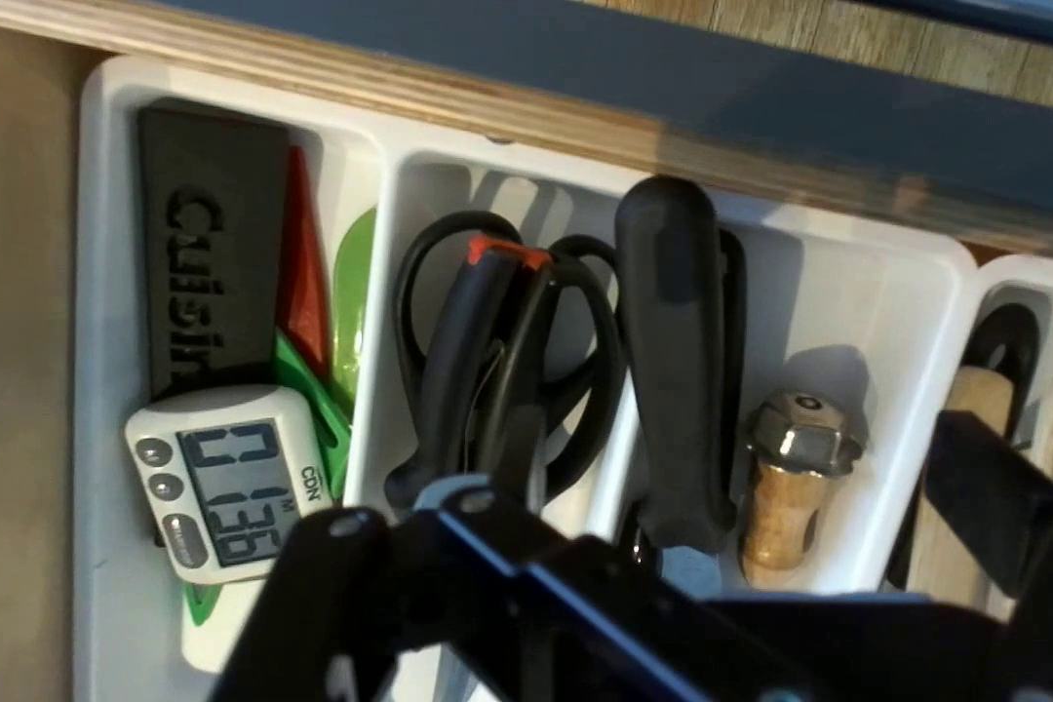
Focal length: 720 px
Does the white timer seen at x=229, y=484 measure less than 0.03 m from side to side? No.
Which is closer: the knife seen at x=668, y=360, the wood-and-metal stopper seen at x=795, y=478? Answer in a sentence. Checking the knife seen at x=668, y=360 against the wood-and-metal stopper seen at x=795, y=478, the one with less depth is the knife.
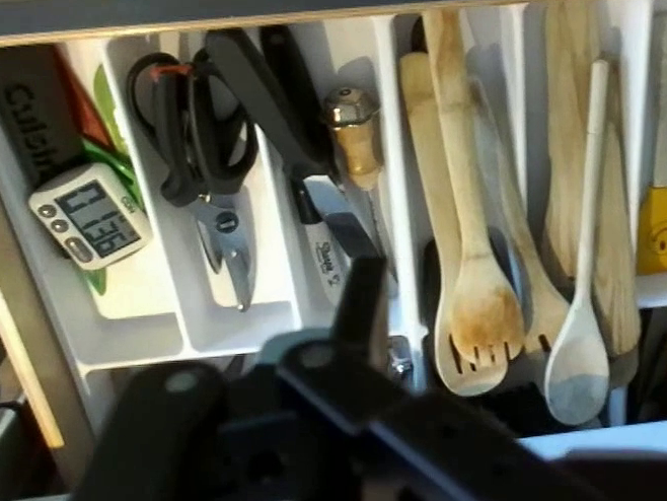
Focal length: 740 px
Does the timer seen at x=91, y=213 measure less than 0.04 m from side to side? No.
